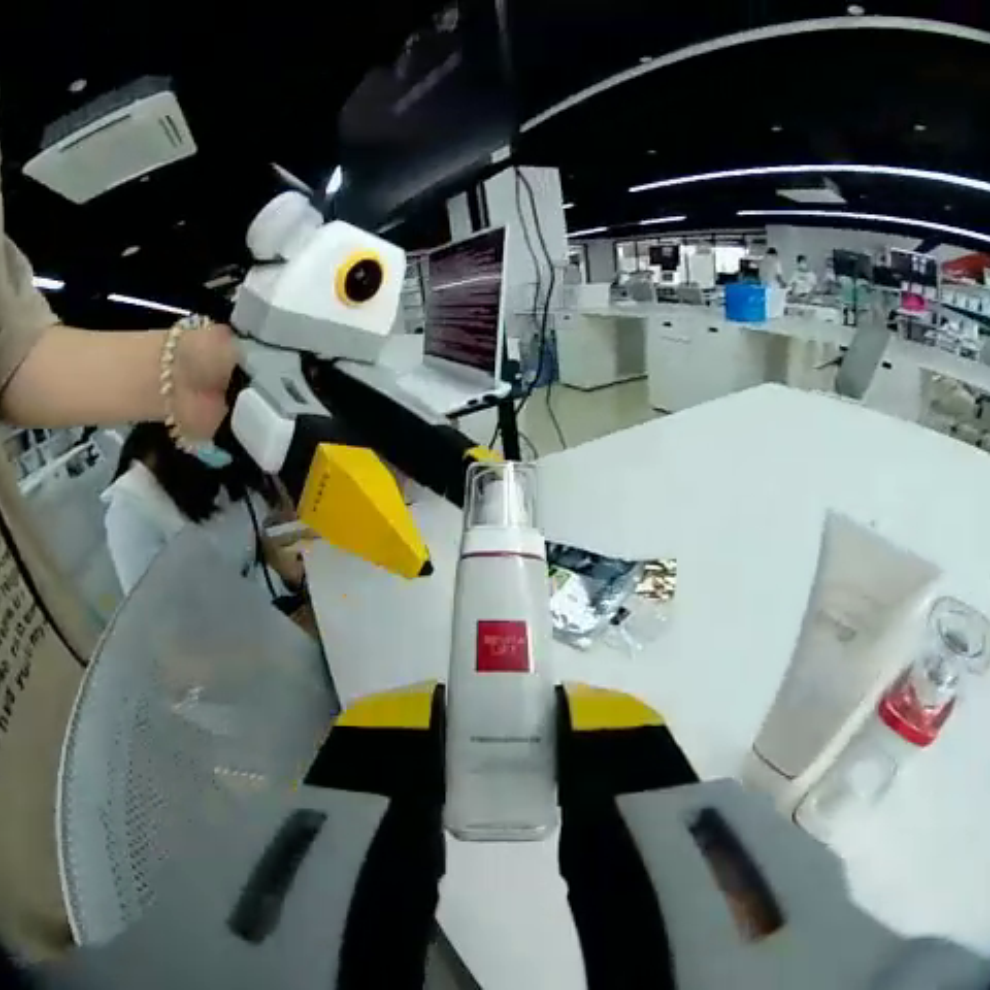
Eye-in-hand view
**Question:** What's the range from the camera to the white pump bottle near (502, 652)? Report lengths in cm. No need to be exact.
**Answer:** Roughly 10 cm

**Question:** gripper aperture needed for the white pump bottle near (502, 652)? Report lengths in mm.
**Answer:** Roughly 24 mm

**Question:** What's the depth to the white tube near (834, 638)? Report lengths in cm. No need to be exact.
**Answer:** Roughly 14 cm

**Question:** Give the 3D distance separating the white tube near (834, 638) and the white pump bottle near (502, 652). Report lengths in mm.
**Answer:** Roughly 151 mm

